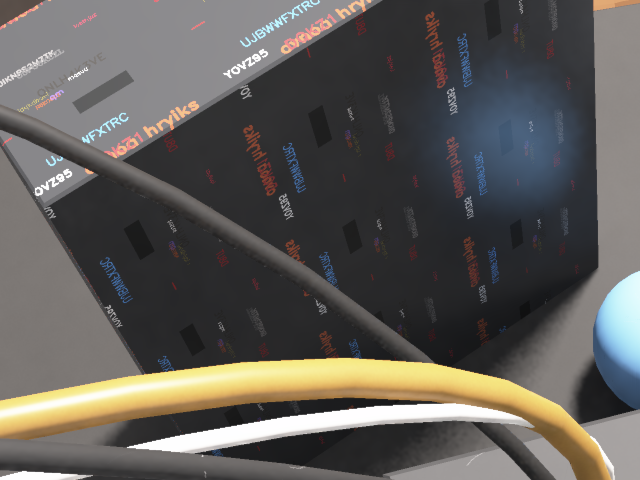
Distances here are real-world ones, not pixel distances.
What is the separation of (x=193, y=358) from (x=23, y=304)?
0.547 ft

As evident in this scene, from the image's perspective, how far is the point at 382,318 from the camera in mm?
470

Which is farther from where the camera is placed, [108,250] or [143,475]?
[108,250]

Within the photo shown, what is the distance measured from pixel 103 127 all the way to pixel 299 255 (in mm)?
87

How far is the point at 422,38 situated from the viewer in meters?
0.377

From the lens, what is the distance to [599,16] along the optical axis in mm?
595

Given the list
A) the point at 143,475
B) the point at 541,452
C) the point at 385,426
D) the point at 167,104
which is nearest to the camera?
the point at 143,475

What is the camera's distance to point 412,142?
408mm

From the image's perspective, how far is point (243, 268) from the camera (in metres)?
0.406

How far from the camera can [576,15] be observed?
1.343 ft

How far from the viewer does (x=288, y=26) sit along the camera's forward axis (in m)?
0.357

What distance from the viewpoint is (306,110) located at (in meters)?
0.371

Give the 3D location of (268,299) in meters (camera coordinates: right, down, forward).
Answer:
(-0.015, 0.017, 0.424)

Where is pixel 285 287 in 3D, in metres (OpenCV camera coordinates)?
(-0.010, 0.014, 0.425)

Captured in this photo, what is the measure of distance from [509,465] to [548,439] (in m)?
0.068

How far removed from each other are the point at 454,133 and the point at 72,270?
0.213m

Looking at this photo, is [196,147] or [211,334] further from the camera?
[211,334]

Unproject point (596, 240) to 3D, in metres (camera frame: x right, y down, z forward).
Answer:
(0.098, 0.000, 0.518)

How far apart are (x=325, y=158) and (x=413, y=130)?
2.9 centimetres

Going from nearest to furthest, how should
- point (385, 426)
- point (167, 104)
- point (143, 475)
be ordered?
point (143, 475)
point (167, 104)
point (385, 426)

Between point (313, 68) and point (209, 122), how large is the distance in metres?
0.030

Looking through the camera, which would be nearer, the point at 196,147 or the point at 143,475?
the point at 143,475

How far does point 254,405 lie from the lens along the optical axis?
46.4cm
